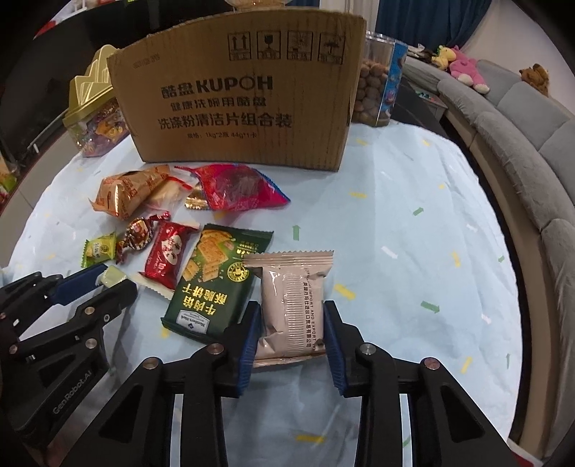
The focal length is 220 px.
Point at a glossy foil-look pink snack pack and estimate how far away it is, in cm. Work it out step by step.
Location: (291, 305)
Edge pixels: (287, 251), (298, 357)
Size in pixels = sqrt((298 - 287)**2 + (357 - 251)**2) = 107 px
Real size ~ 5.3 cm
Depth = focal length * real size / size in pixels = 220 * 5.3 / 107 = 10.9 cm
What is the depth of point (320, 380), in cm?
10.9
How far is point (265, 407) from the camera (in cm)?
10.0
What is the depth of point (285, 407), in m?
0.100
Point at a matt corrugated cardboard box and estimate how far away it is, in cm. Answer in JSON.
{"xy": [244, 100], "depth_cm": 14.7}
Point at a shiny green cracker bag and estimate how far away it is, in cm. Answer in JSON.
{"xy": [212, 283], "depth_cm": 13.0}
